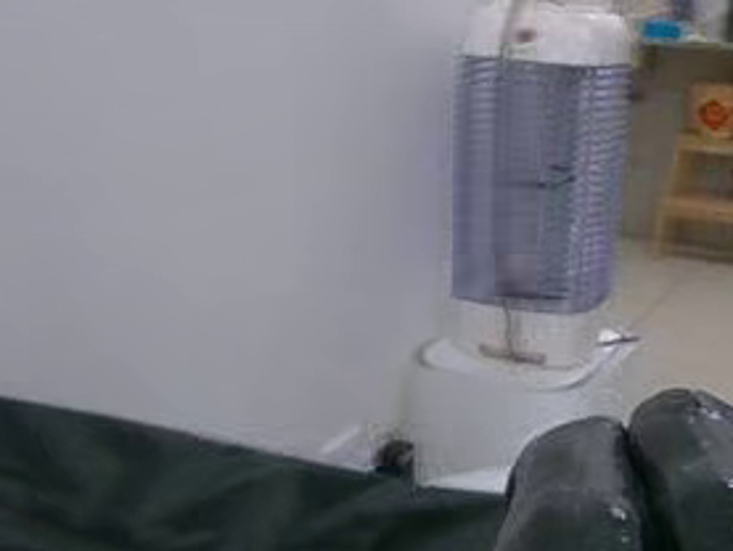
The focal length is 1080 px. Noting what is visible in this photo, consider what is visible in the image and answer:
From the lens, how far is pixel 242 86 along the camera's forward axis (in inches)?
35.19

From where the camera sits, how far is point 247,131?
0.900 metres

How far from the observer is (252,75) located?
898 mm

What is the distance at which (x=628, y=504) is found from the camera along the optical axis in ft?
0.236

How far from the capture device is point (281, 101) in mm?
922

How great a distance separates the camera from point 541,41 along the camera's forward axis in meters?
1.187
